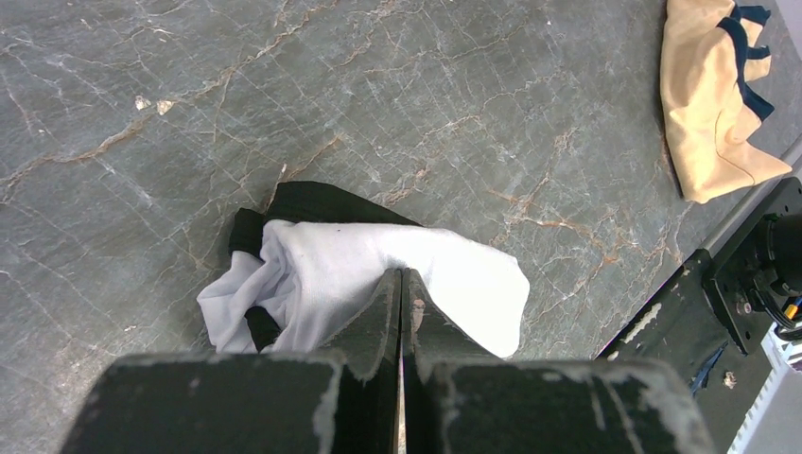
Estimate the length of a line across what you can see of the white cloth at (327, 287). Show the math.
Actual span: about 12.7 cm
Endpoints: (208, 285), (528, 291)
Span in pixels = sqrt((528 - 208)^2 + (291 - 285)^2) = 320 px
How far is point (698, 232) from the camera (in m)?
0.31
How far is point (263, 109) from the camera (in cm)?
17.2
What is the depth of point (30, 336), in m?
0.13
